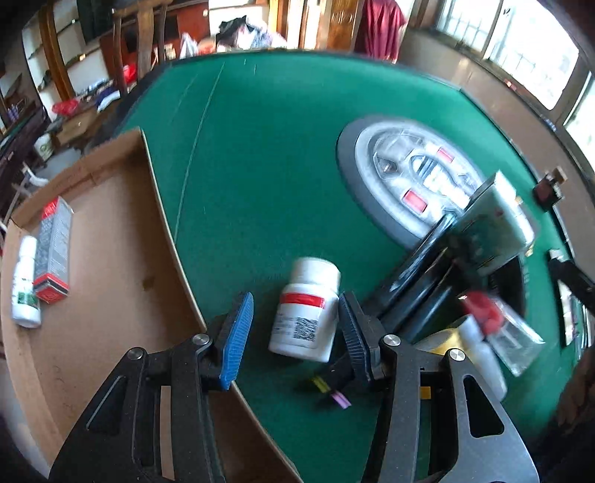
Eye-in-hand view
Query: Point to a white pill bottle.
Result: <307, 310>
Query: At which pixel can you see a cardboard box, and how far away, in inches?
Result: <112, 260>, 5.4 in
